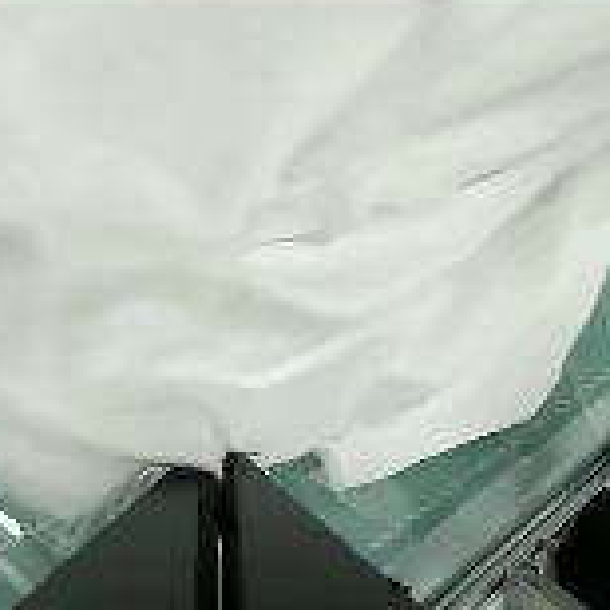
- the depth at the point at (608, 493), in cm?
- 70.3 cm
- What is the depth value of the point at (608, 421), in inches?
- 28.6 in
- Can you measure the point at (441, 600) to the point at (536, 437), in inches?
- 5.0 in
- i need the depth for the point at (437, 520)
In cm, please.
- 54.7 cm
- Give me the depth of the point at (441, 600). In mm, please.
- 573 mm
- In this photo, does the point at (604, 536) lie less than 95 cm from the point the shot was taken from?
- yes
